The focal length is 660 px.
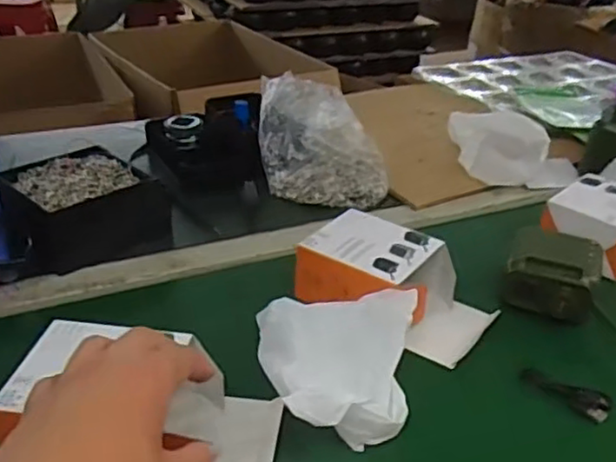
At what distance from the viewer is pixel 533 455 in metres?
0.560

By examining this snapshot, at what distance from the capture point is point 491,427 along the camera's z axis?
56.9 centimetres

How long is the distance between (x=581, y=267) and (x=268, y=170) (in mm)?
399

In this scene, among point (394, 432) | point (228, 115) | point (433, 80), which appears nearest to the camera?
point (394, 432)

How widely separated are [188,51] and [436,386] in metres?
1.716

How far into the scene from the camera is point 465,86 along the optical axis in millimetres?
1276

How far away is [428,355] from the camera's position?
588 mm

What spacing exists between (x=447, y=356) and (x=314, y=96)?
0.435 metres

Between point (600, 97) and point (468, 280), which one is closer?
point (468, 280)

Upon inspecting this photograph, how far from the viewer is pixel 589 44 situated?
2191 millimetres

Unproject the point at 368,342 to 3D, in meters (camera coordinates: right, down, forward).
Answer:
(0.049, 0.090, 0.533)

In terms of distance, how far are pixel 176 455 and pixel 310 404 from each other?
0.417ft

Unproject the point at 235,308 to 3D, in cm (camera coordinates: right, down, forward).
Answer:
(-9.3, 10.1, 85.8)

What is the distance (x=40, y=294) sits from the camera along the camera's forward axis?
2.157ft

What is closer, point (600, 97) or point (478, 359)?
point (478, 359)

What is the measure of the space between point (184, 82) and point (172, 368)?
1828 mm

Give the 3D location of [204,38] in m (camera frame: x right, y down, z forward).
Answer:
(-0.325, -0.605, 2.084)

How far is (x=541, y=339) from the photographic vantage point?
61.7 centimetres

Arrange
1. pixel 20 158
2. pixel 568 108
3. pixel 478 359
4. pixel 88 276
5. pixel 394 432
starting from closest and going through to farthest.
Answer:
pixel 394 432
pixel 478 359
pixel 88 276
pixel 20 158
pixel 568 108

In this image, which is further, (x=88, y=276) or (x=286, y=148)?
(x=286, y=148)

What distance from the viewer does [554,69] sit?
55.22 inches

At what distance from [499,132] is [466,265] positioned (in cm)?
26.9

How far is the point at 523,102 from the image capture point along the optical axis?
1.123 m
